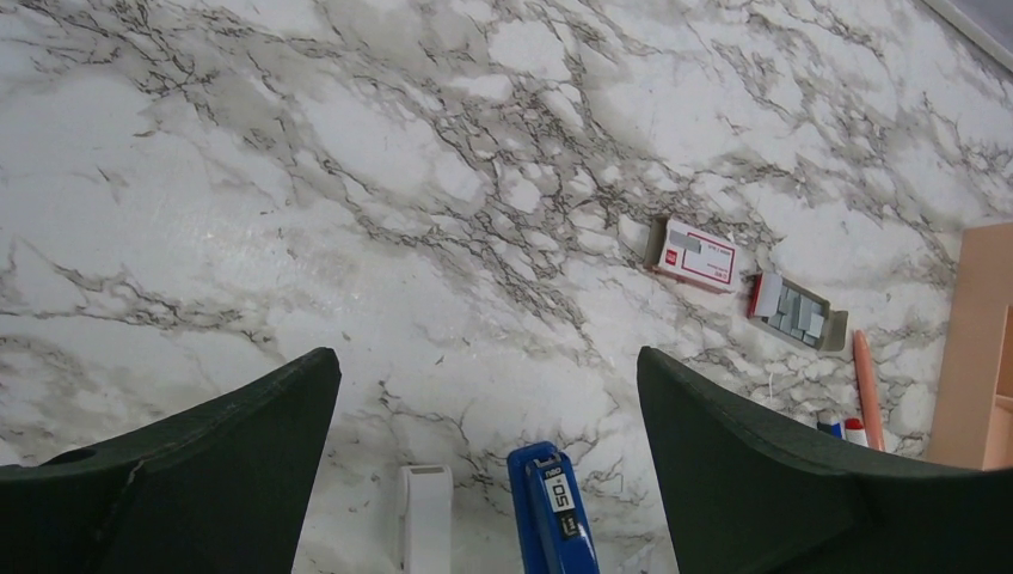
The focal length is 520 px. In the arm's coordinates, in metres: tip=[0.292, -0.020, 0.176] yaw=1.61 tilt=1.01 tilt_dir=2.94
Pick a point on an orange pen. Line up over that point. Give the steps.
Orange pen: pixel (863, 358)
Going straight down, the gripper lands at: (394, 351)
Offset right in the image ~ 0.385 m
Offset up in the image ~ -0.009 m
Image right, in the arm's axes = (cos(yaw), sin(yaw)) = (cos(1.61), sin(1.61)) = (-0.039, 0.999)
Image up, in the arm's axes = (-sin(yaw), cos(yaw)) = (-0.999, -0.039)
Move = offset right * image right + offset up * image up = 0.385 * (-0.039, 0.999) + (-0.009) * (-0.999, -0.039) = (-0.006, 0.385) m
New position = tip + move = (0.292, -0.020) + (-0.006, 0.385) = (0.286, 0.365) m
Distance to move = sqrt((-0.006)**2 + 0.385**2) = 0.385 m
Already lined up (within 0.02 m)? 0.385 >= 0.02, so no
